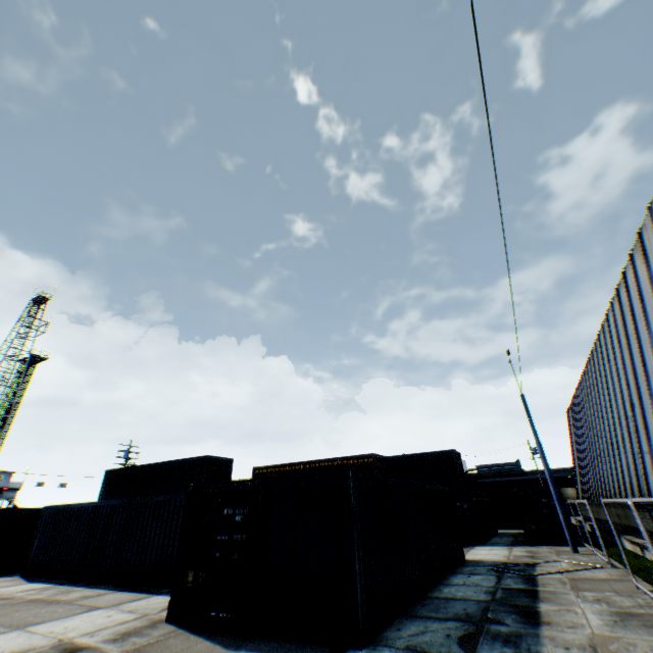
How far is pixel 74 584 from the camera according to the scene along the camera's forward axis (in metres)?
13.1

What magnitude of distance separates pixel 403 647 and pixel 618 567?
11.4 m

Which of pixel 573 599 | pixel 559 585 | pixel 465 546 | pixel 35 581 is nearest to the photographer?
pixel 573 599

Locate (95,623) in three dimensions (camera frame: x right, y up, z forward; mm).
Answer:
(-5643, -7263, 7973)

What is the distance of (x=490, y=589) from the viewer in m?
9.63

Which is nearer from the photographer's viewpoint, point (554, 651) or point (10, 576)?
point (554, 651)

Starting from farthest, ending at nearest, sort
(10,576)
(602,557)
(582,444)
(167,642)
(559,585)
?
(582,444) → (10,576) → (602,557) → (559,585) → (167,642)

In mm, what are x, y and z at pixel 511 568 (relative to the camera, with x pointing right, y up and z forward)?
(7077, -9260, 12477)

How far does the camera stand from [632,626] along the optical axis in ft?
20.9

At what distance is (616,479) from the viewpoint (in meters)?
18.6

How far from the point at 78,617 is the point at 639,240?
22.2 meters

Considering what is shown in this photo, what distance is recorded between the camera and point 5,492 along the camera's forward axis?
42.1 metres

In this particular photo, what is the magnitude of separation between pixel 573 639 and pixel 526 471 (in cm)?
6400

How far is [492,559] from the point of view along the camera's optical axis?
1470cm

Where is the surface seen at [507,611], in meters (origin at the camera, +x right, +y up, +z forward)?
(4.20, -6.62, 7.58)

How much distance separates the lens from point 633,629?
6270 millimetres

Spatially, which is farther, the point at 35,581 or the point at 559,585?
the point at 35,581

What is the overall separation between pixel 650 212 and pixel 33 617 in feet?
75.4

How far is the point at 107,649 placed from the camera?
6.37m

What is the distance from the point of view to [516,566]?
12828 millimetres

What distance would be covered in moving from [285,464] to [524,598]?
75.2 feet

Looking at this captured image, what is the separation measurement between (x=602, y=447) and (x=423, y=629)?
22.2 meters

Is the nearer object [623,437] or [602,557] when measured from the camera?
[602,557]
